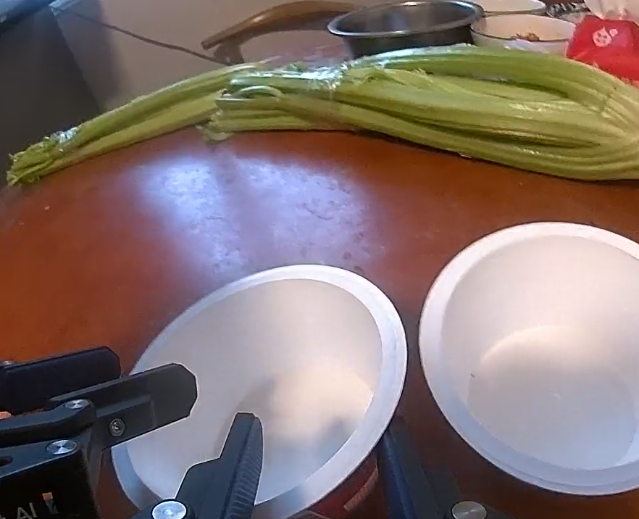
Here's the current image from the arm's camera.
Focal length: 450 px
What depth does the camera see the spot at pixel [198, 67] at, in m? 1.278 metres
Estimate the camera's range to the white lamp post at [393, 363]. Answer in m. I don't see a white lamp post.
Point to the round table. [185, 222]
